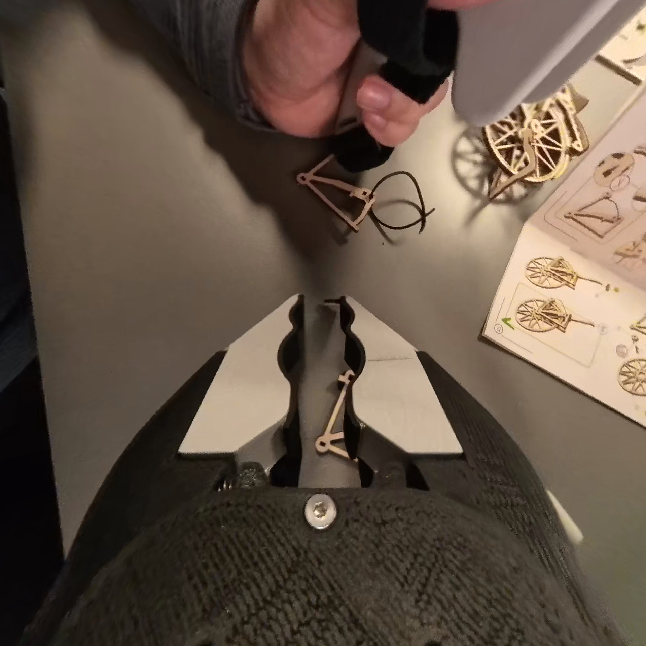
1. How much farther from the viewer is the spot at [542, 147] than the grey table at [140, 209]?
Approximately 0.029 metres
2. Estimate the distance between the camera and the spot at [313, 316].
Approximately 0.156 metres
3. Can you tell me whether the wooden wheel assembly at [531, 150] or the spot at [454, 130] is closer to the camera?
The wooden wheel assembly at [531, 150]
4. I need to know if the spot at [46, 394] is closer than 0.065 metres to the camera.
No
